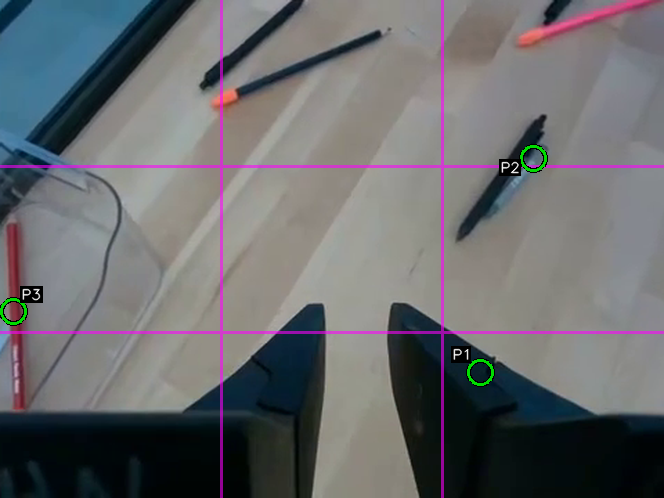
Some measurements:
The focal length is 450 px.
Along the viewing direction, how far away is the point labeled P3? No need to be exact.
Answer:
334 mm
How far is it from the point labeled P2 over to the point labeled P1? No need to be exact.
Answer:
368 mm
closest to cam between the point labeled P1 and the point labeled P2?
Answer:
the point labeled P1
